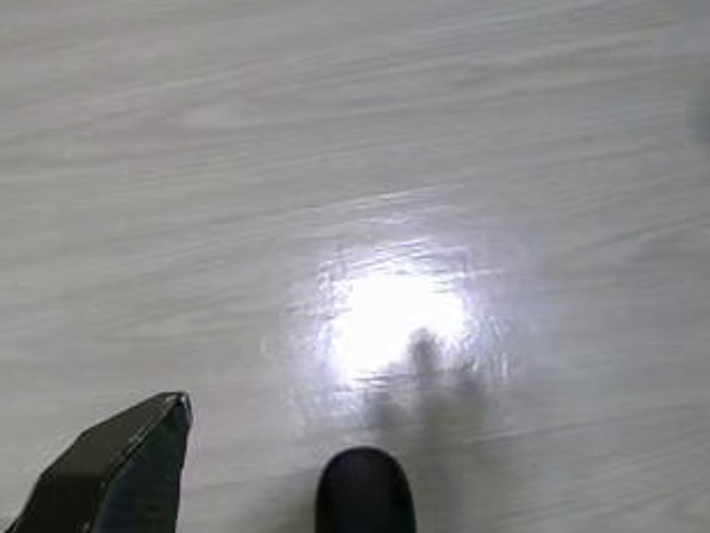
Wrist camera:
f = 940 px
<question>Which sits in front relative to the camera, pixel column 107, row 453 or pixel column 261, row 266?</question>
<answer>pixel column 107, row 453</answer>
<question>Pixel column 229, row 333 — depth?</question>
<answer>67.9 cm</answer>
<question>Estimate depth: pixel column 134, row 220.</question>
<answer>68.9 cm</answer>
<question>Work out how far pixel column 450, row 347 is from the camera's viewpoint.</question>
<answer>66.6 cm</answer>
